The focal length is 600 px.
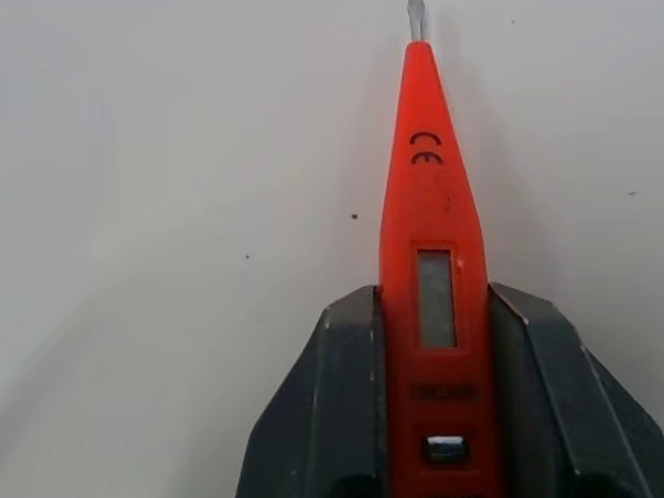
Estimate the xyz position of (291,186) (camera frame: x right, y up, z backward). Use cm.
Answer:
(-0.7, 1.1, -11.0)

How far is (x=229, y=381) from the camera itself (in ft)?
0.308

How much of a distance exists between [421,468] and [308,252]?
0.042 m

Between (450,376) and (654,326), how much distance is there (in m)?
0.040

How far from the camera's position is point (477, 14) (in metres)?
0.131

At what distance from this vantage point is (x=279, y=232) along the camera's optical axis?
106mm

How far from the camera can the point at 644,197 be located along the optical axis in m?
0.108

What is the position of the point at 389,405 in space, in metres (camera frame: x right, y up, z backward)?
(0.008, -0.021, -0.078)

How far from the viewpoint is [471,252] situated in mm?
89

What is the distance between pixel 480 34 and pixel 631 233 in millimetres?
54

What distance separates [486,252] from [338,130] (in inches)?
1.48

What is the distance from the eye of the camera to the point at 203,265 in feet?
0.346

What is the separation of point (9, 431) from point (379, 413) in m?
0.064

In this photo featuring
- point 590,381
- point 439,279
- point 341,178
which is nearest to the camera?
point 590,381

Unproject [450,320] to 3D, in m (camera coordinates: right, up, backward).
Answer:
(0.017, -0.010, -0.083)

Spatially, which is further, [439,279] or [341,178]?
[341,178]

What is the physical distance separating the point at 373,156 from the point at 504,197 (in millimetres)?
25

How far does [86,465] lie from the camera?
3.63 inches

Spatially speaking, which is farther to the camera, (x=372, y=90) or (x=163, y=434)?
(x=372, y=90)

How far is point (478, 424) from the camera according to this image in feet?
0.250

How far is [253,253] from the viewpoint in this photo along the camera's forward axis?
104 millimetres

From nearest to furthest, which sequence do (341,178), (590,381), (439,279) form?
1. (590,381)
2. (439,279)
3. (341,178)

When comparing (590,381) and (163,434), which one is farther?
(163,434)
